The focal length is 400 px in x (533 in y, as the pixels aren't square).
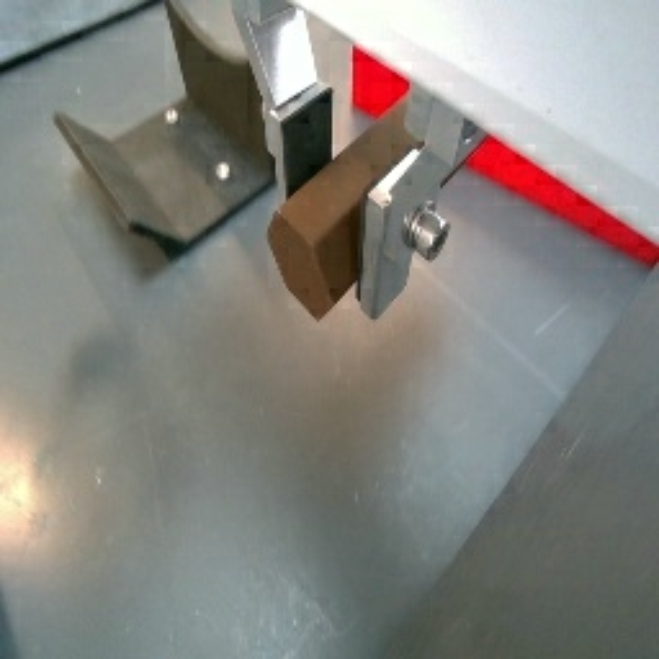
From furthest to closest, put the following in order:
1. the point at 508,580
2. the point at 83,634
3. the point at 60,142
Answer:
the point at 60,142 → the point at 83,634 → the point at 508,580

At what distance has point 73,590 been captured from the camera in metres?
0.173

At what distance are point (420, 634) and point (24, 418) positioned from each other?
0.212 m

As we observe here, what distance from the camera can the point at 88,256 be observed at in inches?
10.48

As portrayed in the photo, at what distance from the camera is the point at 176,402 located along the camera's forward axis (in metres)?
0.213

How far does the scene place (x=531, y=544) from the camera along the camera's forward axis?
0.147m

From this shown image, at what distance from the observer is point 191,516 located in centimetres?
18.5

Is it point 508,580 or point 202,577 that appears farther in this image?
point 202,577

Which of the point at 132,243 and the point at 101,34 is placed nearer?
the point at 132,243

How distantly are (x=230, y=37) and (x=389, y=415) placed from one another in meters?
0.343

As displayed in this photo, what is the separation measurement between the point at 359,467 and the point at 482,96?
148 mm

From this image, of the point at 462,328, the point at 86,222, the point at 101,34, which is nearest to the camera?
the point at 462,328

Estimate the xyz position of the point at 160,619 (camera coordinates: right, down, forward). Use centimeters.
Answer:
(-6.7, 9.1, 16.6)

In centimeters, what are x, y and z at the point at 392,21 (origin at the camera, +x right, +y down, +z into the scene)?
(1.3, -4.4, 7.5)

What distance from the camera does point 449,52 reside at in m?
0.068

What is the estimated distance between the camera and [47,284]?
0.257m

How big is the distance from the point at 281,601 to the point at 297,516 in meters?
0.027

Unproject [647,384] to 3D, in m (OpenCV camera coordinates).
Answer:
(0.139, 0.018, 0.170)

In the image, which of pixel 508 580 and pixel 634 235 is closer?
pixel 508 580

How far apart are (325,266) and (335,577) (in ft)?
0.343

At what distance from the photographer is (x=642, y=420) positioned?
0.518 feet

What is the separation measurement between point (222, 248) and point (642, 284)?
0.257 m

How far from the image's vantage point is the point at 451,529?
0.177m
